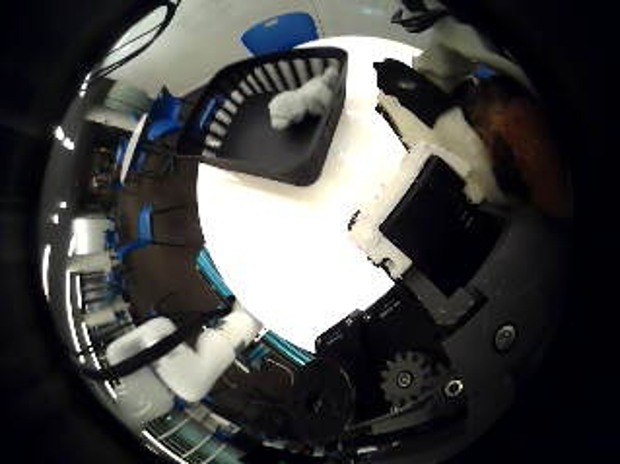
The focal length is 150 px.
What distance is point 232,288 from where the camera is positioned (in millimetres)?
362

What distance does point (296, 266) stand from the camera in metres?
0.316

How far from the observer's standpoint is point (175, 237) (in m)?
1.576

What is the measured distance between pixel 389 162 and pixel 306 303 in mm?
355

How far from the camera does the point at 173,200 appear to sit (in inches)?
62.96

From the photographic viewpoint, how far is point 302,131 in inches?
11.69

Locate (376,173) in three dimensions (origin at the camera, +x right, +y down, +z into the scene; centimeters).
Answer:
(13.4, -11.8, 27.0)

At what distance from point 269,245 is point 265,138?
26.7 centimetres

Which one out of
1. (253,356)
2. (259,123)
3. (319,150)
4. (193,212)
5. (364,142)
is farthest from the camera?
(193,212)

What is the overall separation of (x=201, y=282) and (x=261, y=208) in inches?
71.17

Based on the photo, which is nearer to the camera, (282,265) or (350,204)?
(350,204)

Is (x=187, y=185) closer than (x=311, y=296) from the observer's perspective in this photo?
No

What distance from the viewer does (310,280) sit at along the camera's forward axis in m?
0.309

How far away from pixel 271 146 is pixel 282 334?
18.80 inches

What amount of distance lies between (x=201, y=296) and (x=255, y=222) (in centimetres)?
189.6

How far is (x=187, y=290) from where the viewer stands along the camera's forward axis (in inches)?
60.92

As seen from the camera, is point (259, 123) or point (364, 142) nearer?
point (364, 142)

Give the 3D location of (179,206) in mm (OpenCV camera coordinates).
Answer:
(-1698, -325, 1485)

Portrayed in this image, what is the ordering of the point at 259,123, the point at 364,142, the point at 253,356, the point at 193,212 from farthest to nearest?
1. the point at 193,212
2. the point at 253,356
3. the point at 259,123
4. the point at 364,142

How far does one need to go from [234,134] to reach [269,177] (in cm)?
22.8

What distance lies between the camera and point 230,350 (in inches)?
9.36

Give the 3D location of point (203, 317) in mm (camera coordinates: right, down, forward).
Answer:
(-295, 240, 311)

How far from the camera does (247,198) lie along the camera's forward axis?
34.0 centimetres
